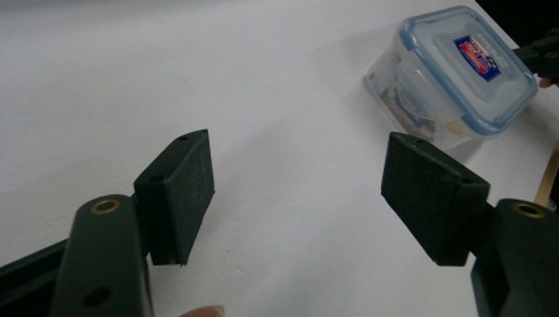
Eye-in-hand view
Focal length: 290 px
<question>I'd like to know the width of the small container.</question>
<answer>88 millimetres</answer>
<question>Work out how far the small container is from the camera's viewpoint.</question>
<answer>179 millimetres</answer>
